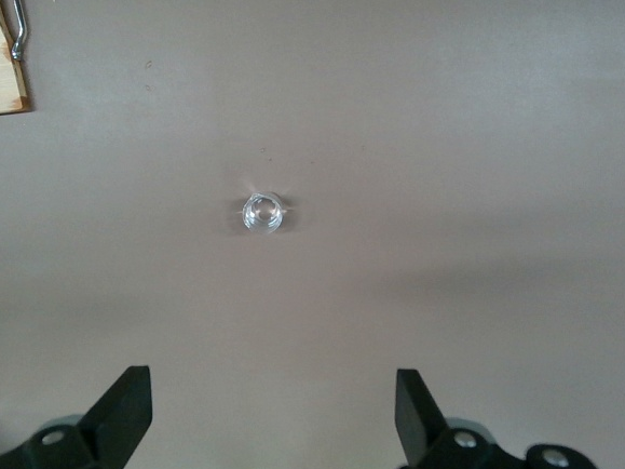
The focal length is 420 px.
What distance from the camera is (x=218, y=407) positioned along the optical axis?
2.090 feet

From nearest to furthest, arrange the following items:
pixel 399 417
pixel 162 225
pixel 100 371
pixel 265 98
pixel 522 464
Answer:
1. pixel 522 464
2. pixel 399 417
3. pixel 265 98
4. pixel 162 225
5. pixel 100 371

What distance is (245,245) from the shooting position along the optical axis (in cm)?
58.0

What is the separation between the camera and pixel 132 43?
0.516m

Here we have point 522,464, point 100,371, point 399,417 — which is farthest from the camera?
point 100,371

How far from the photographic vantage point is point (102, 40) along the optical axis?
0.514m

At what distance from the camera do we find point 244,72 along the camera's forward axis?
52.8 cm

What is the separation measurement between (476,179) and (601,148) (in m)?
0.172

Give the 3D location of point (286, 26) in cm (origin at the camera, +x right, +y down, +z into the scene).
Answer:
(-3.3, -26.1, 51.6)

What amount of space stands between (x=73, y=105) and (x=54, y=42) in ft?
0.257

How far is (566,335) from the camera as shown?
0.622 m

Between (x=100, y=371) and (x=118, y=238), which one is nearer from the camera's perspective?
(x=118, y=238)

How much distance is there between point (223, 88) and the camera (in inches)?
20.92

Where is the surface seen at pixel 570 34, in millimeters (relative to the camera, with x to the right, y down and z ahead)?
(328, -255, 527)

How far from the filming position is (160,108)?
53.5 centimetres

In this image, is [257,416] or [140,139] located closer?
[140,139]

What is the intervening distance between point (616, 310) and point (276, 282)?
497 mm

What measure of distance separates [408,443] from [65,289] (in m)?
0.597

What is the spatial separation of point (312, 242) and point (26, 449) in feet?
1.598

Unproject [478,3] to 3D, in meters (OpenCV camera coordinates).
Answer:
(0.208, -0.288, 0.516)

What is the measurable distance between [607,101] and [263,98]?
1.475ft

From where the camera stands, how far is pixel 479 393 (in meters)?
0.641

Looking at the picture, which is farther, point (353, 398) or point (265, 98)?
point (353, 398)
